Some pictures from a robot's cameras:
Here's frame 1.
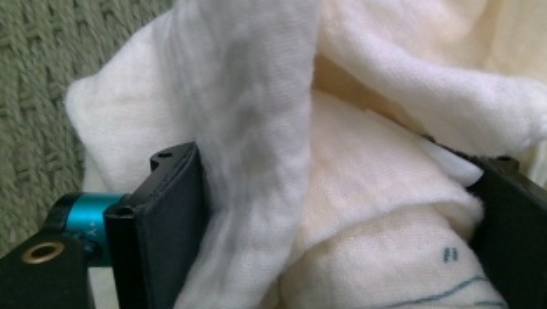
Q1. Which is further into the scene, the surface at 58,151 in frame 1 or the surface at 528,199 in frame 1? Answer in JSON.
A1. {"result": "surface at 58,151 in frame 1"}

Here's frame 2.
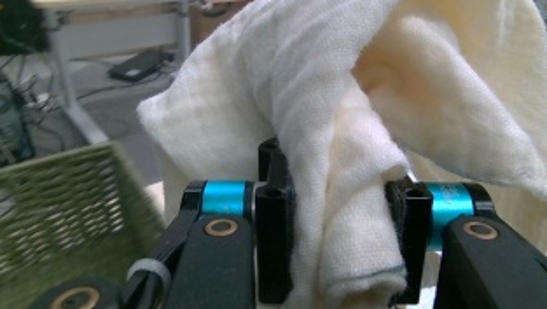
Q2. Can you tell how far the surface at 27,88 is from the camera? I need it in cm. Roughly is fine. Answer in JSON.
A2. {"result_cm": 193}

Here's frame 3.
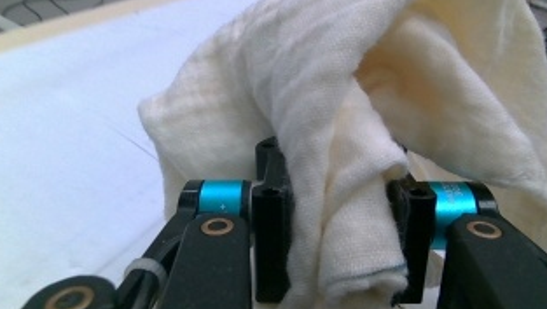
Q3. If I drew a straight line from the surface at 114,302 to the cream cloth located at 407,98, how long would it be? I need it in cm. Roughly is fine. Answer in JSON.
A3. {"result_cm": 8}

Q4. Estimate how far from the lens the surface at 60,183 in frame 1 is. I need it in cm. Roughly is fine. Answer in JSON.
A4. {"result_cm": 12}

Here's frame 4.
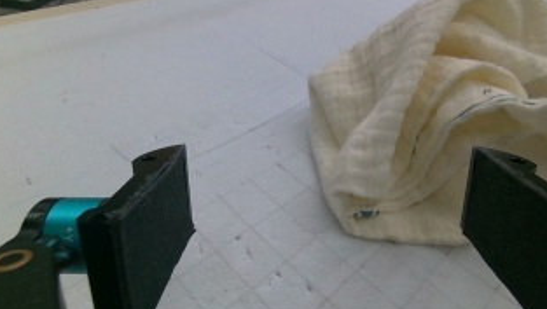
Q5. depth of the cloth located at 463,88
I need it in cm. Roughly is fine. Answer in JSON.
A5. {"result_cm": 16}

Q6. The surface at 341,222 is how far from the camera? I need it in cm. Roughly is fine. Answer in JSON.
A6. {"result_cm": 18}

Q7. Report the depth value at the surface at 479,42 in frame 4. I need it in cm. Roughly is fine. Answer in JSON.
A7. {"result_cm": 18}

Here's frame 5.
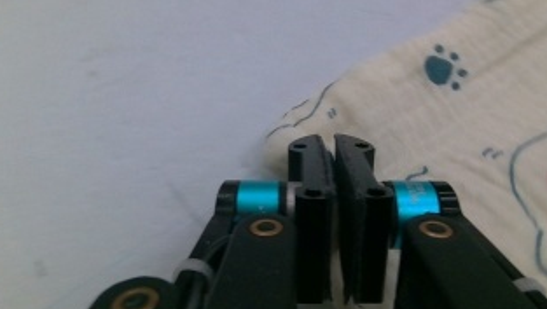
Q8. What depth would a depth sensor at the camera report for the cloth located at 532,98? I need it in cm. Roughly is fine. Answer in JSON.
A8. {"result_cm": 11}

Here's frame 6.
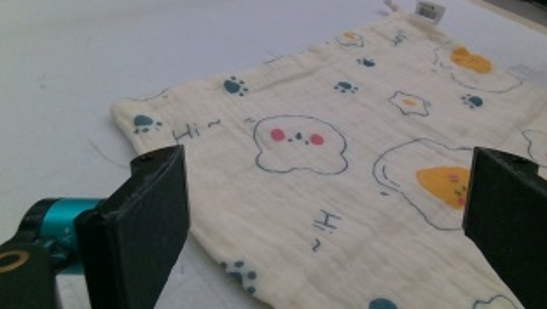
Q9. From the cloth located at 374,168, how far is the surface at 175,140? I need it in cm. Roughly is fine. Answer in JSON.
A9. {"result_cm": 11}

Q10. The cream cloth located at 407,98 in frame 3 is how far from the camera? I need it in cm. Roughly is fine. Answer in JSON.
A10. {"result_cm": 10}

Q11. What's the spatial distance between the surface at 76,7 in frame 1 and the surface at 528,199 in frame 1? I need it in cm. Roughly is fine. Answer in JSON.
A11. {"result_cm": 15}

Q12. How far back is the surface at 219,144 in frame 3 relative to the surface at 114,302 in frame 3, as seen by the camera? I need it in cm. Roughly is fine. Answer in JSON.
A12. {"result_cm": 6}

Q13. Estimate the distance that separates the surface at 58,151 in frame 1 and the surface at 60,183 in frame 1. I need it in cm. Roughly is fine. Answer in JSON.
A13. {"result_cm": 1}

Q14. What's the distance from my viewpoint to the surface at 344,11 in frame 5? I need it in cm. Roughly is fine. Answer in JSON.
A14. {"result_cm": 15}

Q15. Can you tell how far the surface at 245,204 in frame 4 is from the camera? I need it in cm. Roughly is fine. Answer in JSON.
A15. {"result_cm": 19}

